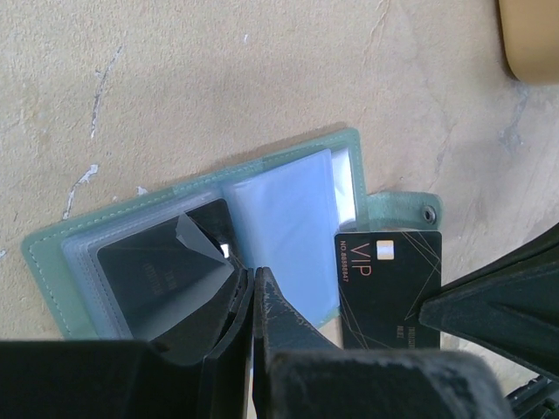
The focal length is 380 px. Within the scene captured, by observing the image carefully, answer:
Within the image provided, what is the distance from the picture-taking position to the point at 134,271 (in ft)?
0.47

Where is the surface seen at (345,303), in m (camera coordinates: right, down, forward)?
(0.037, 0.053, 0.214)

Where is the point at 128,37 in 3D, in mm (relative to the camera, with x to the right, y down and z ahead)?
(-57, -65, 141)

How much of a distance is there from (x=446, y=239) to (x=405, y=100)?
4.16 inches

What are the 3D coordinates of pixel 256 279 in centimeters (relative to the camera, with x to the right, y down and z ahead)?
(-0.8, 2.3, 12.5)

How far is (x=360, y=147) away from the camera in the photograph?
20.9 centimetres

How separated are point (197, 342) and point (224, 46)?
0.13m

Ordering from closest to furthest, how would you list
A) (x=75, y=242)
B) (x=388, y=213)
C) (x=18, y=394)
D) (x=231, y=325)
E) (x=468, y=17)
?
(x=18, y=394) → (x=231, y=325) → (x=75, y=242) → (x=388, y=213) → (x=468, y=17)

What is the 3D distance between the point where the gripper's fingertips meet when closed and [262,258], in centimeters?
2.9

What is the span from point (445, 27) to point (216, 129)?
162mm

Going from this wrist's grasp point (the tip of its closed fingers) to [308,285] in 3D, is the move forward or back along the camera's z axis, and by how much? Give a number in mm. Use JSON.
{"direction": "forward", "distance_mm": 51}

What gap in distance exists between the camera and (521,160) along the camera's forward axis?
298 mm

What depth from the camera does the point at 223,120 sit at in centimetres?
16.5

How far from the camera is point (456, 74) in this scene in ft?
0.79

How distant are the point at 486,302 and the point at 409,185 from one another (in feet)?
0.27

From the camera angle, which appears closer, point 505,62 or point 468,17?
point 468,17

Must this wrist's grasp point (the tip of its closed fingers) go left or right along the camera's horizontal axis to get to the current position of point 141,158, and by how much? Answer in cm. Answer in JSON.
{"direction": "left", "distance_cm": 4.6}

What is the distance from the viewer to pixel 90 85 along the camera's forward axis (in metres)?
0.14

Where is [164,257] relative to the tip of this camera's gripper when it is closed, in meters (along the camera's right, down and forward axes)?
(-0.036, -0.007, 0.001)

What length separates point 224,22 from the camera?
6.23 inches

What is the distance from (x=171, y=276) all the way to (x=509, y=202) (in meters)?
0.27

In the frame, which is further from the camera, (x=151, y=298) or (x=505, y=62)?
(x=505, y=62)

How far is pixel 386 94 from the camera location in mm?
212

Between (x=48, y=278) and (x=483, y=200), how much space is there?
0.28m

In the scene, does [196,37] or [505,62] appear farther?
[505,62]

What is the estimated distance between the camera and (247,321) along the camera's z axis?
3.89 inches

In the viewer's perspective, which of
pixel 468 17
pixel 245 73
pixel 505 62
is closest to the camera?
pixel 245 73
